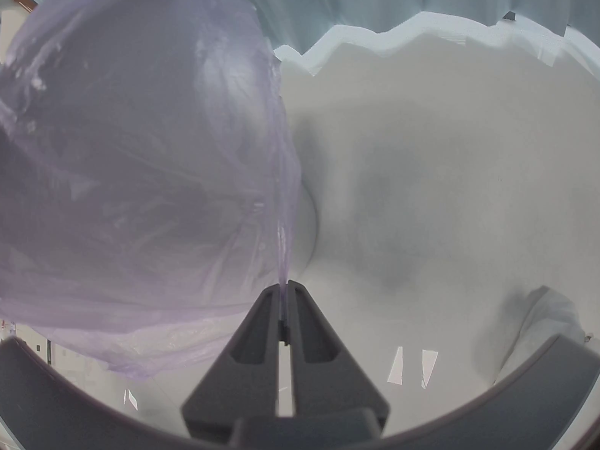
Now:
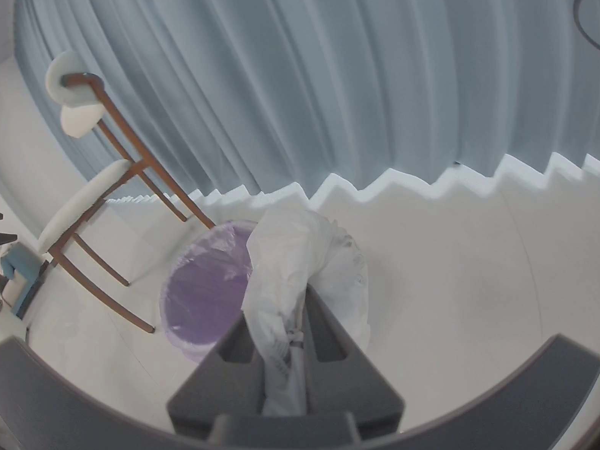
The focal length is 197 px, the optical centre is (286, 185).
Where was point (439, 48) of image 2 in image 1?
out of view
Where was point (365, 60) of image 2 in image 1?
out of view
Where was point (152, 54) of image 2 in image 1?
out of view
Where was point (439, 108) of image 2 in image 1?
out of view
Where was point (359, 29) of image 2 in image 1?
out of view
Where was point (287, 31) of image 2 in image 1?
out of view
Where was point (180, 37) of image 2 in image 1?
out of view
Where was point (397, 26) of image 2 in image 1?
out of view
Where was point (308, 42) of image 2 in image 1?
out of view
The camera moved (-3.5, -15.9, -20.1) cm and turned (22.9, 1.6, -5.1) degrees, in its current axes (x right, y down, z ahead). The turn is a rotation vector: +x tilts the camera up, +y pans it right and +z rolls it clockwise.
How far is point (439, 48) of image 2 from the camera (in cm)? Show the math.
Same point in image 1: out of view, so can't triangulate
Depth by eye ~ 28.9 cm
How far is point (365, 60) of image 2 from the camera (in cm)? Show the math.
Same point in image 1: out of view, so can't triangulate
Depth by eye ~ 40.8 cm
